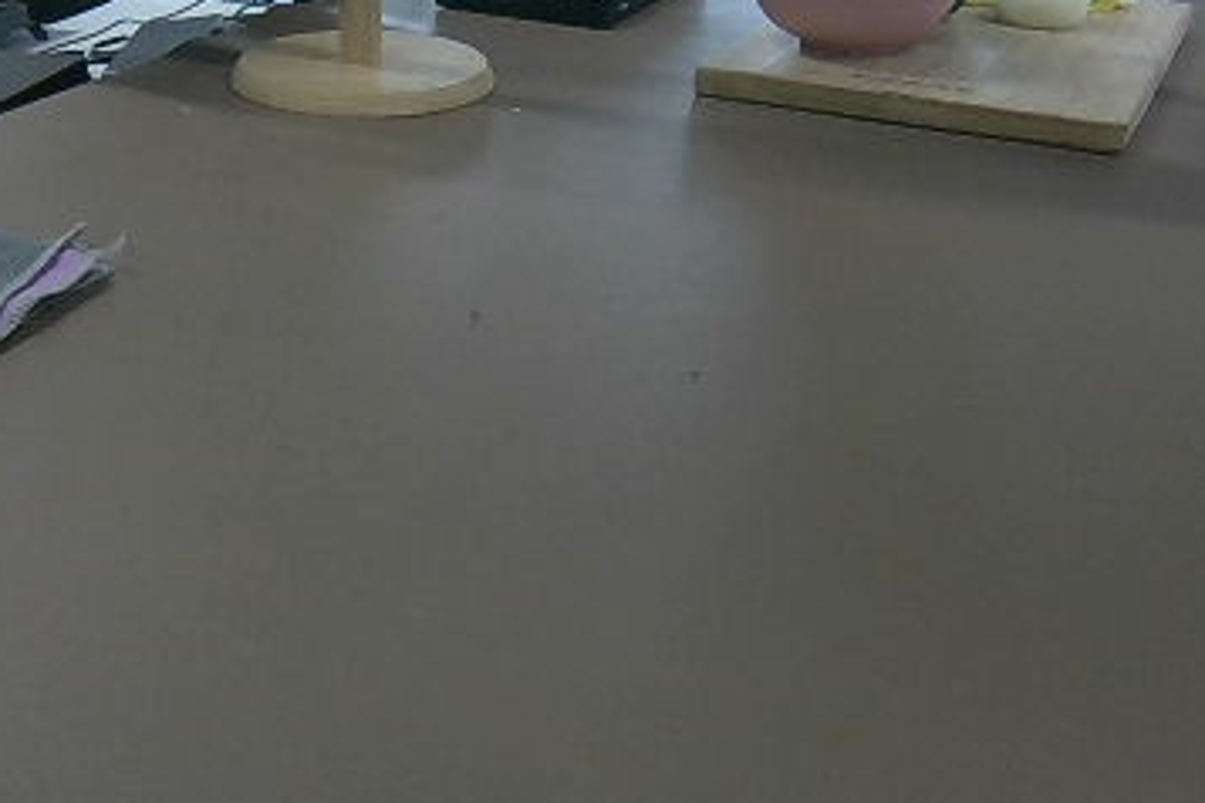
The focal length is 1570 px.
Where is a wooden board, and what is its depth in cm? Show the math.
Position in the image: (1075, 89)
Edges: (697, 75), (1162, 75)
Span in the image = 1162 - 697 = 465 px
Actual span ≈ 26.4 cm
Distance from the camera = focal length * actual span / span in the image = 1570 * 26.4 / 465 = 89.1 cm
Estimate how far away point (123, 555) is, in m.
0.448
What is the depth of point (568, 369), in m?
0.566
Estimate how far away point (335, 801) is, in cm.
35.6
